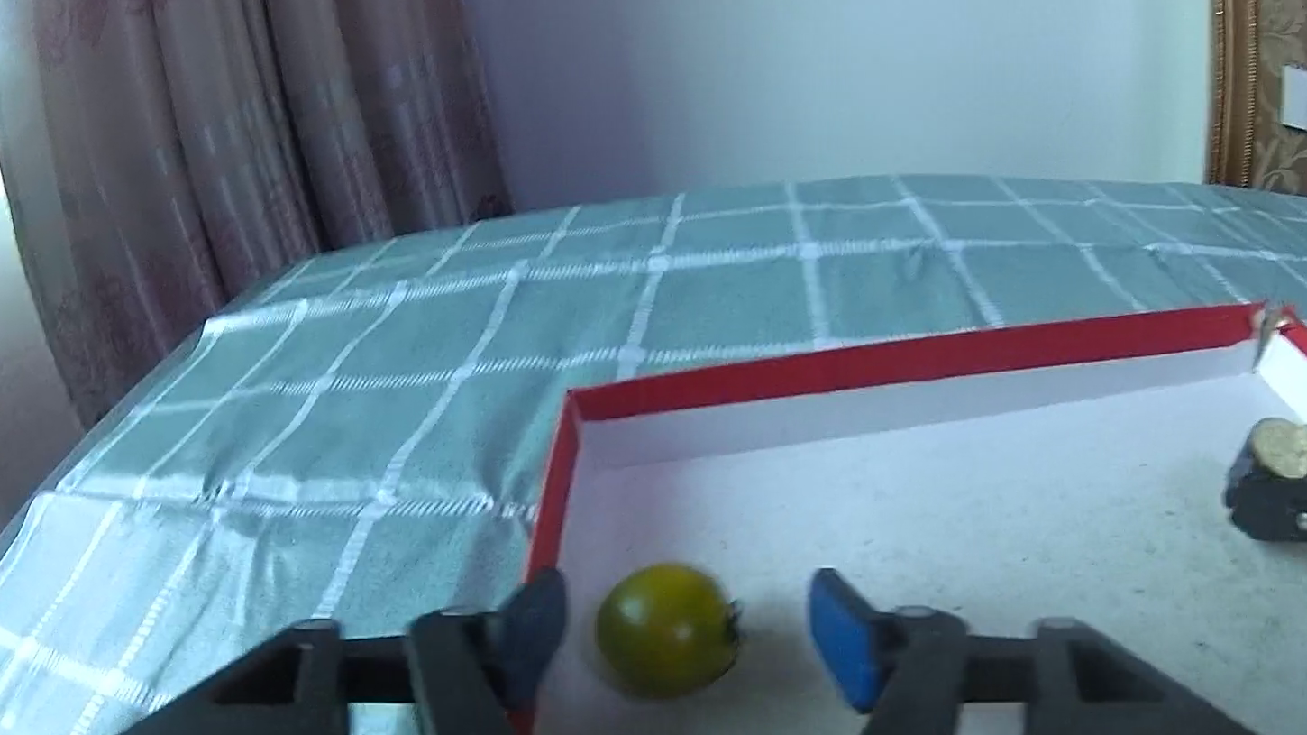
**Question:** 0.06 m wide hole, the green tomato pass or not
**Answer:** Yes.

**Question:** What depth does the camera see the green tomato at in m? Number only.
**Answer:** 0.149

